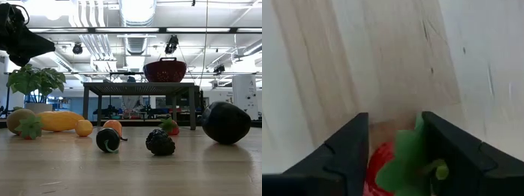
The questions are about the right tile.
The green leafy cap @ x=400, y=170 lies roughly 2.4 centimeters from the fingertips.
